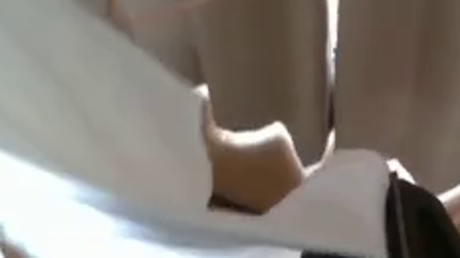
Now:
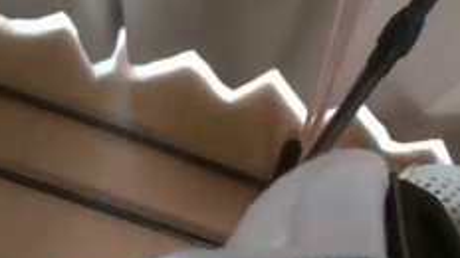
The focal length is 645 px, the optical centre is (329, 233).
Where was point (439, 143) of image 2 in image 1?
out of view
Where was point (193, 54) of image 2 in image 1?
[394, 167]
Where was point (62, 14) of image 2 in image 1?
[279, 124]
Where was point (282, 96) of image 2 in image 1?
out of view
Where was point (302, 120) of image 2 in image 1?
out of view
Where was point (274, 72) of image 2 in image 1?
out of view
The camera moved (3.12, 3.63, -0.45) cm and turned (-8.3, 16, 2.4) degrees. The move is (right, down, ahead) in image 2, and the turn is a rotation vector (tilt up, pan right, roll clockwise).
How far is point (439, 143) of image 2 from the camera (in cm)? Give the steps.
In image 1: out of view, so can't triangulate
Estimated depth ≈ 141.7 cm
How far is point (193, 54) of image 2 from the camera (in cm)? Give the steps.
In image 1: (394, 167)
Lens distortion: small
With the camera's turn undone = (394, 167) rotated by (8.3, -16, -2.4) degrees = (206, 70)
Parallax in y = 70 - 54 = 16 px
Pixels from centre = 70 - 233 = -163 px
Depth = (focal length * move down - pixels from centre * move ahead) / parallax = (645 * 3.63 - (-163) * (-0.45)) / 16 = (2341.35 - 73.35) / 16 = 2268 / 16 = 141.8 cm
